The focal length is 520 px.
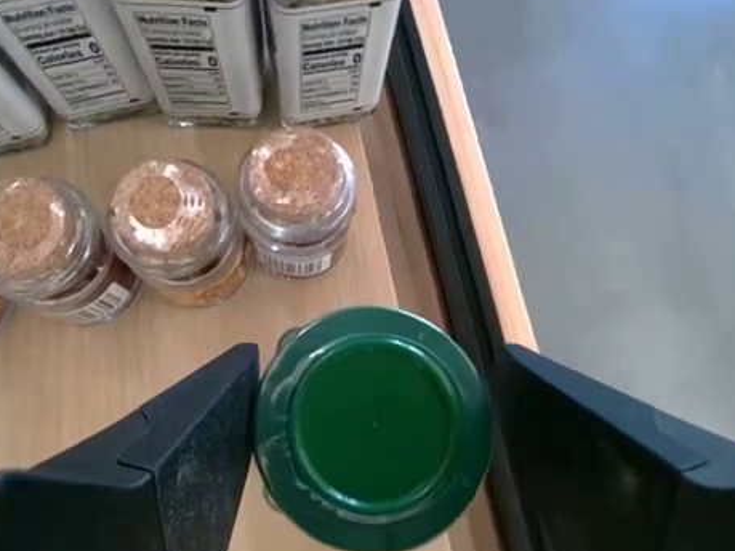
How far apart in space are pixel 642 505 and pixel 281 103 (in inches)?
7.24

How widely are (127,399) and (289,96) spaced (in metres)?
0.132

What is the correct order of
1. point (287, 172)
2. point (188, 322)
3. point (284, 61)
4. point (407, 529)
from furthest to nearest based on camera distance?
point (188, 322) > point (284, 61) > point (287, 172) > point (407, 529)

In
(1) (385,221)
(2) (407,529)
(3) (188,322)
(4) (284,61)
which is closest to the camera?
(2) (407,529)

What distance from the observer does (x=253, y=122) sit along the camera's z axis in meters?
0.219

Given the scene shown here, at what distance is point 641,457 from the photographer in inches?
2.57

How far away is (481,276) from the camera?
0.801 ft

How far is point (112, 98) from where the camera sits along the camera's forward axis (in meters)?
0.200

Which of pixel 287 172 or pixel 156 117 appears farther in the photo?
pixel 156 117

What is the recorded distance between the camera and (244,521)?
0.186 m

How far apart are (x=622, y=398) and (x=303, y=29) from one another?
141mm

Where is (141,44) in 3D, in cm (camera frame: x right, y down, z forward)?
(-7.6, -7.8, 16.8)

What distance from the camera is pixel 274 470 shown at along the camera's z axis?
91 mm

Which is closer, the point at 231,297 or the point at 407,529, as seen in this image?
the point at 407,529

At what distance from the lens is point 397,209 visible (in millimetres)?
253

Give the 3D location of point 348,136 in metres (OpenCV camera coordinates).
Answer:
(-0.009, -0.061, 0.227)

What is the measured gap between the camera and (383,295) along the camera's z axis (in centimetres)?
21.3

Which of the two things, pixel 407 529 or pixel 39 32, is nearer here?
pixel 407 529

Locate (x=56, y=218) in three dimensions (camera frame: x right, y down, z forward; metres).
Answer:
(-0.091, -0.017, 0.144)

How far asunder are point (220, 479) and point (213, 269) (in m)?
0.102

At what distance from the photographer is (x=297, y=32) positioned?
16.5 cm

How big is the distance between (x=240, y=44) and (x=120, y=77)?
55mm

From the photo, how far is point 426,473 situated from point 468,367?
0.022 meters
